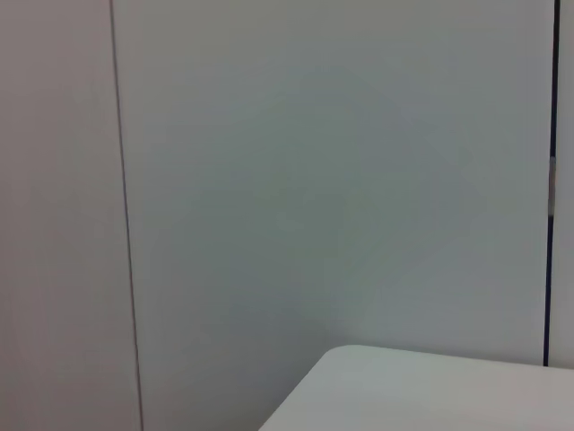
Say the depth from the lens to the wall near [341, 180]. I'd say 489 millimeters.
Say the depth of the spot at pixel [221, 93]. I'd say 522 millimeters.
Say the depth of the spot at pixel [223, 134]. I'd say 528 millimeters.
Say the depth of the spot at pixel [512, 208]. I'd say 436 millimeters.
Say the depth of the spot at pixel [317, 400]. I'd say 405 millimeters.
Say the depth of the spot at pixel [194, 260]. I'd say 567 millimeters.
